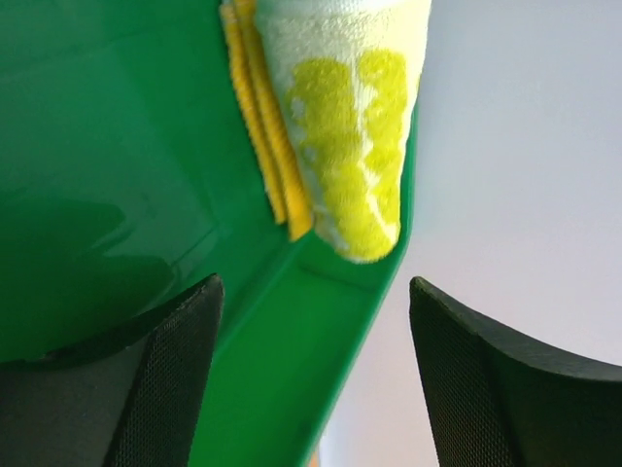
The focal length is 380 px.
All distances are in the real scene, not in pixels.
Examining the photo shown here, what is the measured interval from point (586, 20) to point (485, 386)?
0.159 m

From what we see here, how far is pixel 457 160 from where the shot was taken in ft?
0.668

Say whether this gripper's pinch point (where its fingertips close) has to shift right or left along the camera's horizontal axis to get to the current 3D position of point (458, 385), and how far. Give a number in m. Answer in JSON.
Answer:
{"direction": "right", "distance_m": 0.038}

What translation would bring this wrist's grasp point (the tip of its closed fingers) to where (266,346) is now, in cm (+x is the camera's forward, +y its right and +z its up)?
(3.0, -2.3, -3.2)

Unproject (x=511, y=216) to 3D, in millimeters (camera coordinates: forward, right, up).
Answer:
(203, 105, 11)

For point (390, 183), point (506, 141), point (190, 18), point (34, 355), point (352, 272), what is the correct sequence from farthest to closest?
point (352, 272) > point (506, 141) > point (390, 183) > point (190, 18) > point (34, 355)

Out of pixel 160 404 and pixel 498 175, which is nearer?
pixel 160 404

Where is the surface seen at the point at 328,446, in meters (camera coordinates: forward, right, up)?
(0.385, 0.012, -0.214)

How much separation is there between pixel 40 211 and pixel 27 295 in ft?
0.072

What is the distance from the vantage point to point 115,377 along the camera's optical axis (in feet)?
0.234

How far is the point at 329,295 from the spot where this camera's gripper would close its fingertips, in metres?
0.055

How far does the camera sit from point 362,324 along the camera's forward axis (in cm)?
19.2

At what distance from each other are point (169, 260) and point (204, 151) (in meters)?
0.043

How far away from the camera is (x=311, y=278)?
211mm

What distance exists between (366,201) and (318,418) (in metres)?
0.094

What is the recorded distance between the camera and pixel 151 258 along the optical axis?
0.431ft

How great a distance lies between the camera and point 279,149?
0.166 m

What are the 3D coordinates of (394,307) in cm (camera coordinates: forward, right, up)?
(26.8, 5.4, -5.1)

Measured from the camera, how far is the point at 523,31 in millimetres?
165

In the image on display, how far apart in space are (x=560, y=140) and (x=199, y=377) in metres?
0.186

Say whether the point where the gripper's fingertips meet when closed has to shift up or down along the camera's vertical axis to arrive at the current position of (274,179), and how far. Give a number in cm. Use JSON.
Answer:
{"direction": "up", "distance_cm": 4.7}

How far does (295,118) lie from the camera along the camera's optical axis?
0.145 metres

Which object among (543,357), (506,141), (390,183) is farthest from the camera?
(506,141)

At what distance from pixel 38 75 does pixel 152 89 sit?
0.032m

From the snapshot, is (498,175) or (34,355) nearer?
(34,355)

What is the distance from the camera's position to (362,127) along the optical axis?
0.469 feet

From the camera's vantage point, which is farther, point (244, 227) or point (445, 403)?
point (244, 227)
